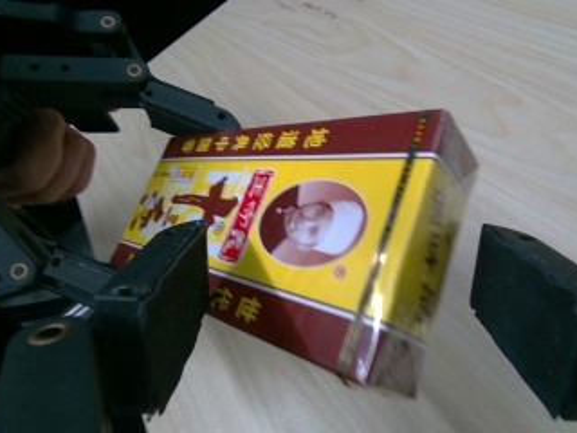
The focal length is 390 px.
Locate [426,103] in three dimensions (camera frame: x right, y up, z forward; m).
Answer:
(0.083, 0.068, 0.233)

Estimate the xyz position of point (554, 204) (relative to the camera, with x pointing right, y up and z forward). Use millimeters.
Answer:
(119, 5, 171)

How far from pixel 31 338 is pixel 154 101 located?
3.96 inches

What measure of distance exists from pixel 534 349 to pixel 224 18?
1.392 ft

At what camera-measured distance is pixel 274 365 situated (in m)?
0.186

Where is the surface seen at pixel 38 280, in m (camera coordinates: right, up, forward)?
(-0.079, -0.020, 0.127)

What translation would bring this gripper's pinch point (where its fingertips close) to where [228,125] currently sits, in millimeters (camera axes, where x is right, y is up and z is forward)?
(-35, 40, 31)

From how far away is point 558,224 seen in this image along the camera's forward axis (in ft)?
0.543

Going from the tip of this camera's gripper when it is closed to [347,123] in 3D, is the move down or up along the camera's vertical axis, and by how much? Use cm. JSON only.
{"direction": "up", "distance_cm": 3.0}

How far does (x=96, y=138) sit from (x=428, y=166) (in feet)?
1.236

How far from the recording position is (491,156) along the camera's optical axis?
19.7 cm

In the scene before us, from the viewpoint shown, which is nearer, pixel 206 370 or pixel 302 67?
pixel 206 370

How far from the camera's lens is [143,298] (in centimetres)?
6.3

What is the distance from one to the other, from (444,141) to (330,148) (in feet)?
0.093

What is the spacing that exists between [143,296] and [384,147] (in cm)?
5.8

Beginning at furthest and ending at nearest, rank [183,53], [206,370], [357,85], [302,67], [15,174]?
1. [183,53]
2. [302,67]
3. [357,85]
4. [206,370]
5. [15,174]

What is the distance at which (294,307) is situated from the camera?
0.085m

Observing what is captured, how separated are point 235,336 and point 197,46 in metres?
0.315

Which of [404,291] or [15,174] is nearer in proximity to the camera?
[404,291]

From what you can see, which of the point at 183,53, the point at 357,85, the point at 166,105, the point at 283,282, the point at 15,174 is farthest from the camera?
the point at 183,53

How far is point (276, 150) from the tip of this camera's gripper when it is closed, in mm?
30

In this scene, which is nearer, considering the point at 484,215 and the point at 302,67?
the point at 484,215

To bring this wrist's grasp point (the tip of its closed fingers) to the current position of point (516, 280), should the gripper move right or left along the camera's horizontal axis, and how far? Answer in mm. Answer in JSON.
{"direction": "right", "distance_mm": 34}

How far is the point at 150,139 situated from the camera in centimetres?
33.8

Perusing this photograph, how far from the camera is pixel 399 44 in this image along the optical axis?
0.272 meters

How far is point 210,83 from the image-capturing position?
1.151ft

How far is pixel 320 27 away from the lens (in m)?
0.326
